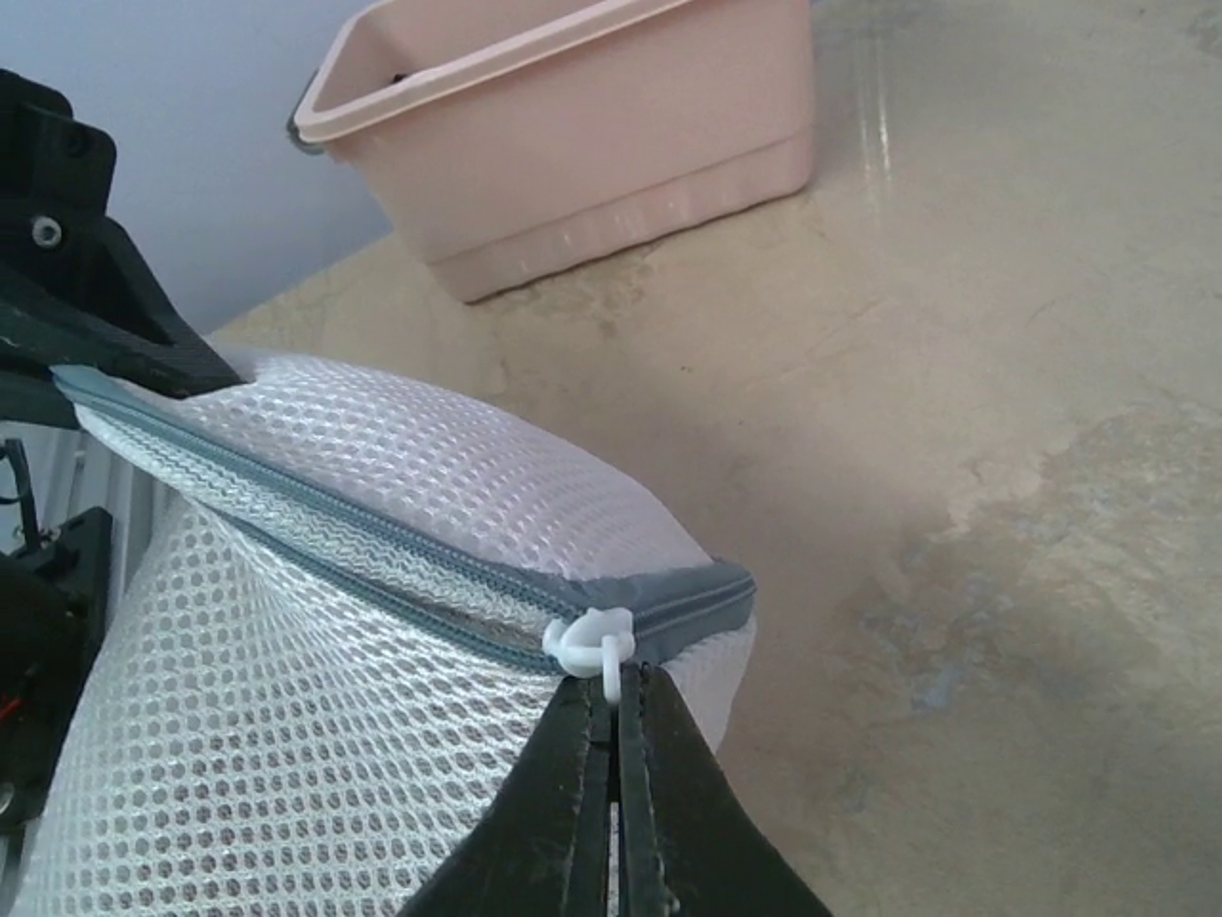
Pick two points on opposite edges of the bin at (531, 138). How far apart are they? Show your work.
Actual size ≈ 27.2 cm
Edges: (327, 150), (812, 150)
Size in the image = 812 − 327 = 485 px
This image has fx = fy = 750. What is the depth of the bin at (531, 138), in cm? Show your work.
Distance from the camera = focal length × actual size ÷ size in the image = 750 × 27.2 ÷ 485 = 42.1 cm
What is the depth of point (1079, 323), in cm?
32.5
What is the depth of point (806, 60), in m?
0.40
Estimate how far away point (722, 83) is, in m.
0.39
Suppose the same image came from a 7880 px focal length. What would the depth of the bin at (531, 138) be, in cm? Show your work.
Distance from the camera = focal length × actual size ÷ size in the image = 7880 × 27.2 ÷ 485 = 441.9 cm
